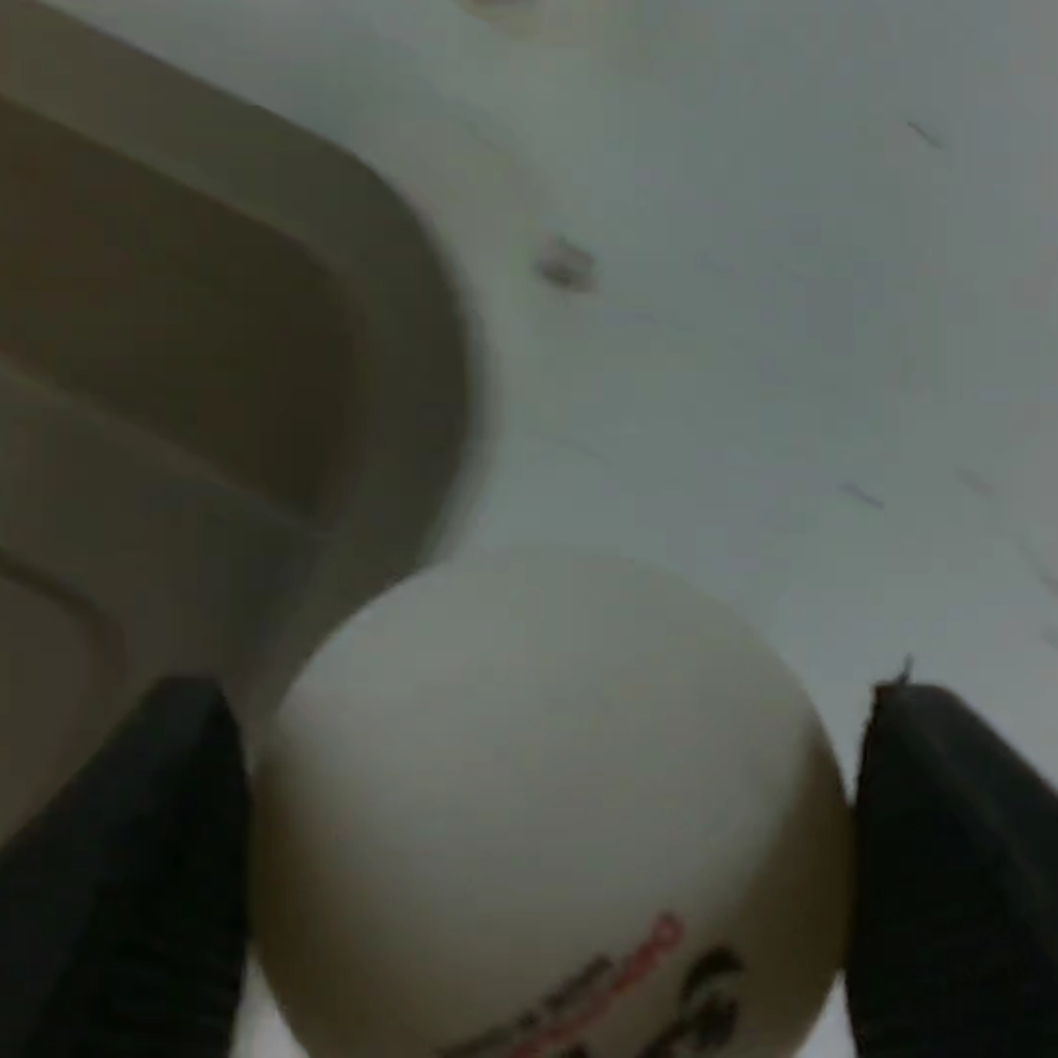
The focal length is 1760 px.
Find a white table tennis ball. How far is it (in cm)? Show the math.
Location: (549, 826)
Edge pixels: (256, 804), (846, 804)
Apparent span = 846 − 256 = 590 px
True span ≈ 3.7 cm
Depth = focal length × true span / apparent span = 1760 × 3.7 / 590 = 11.0 cm
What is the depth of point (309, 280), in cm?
22.0
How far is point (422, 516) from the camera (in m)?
0.206
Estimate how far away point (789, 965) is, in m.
0.105
